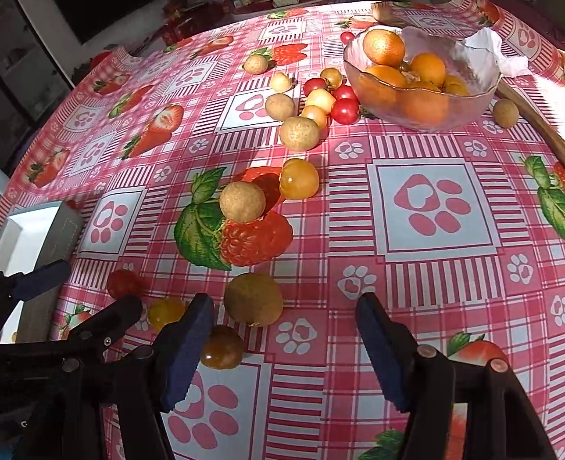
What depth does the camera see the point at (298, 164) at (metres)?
~0.150 metres
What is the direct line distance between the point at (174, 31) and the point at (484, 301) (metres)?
~3.256 metres
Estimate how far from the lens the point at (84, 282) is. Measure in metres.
~0.177 metres
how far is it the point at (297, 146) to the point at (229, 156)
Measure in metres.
~0.059 metres
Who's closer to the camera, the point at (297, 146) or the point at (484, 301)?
The point at (484, 301)
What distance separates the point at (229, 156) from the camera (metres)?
~0.204 metres
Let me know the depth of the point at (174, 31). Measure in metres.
~2.166 metres
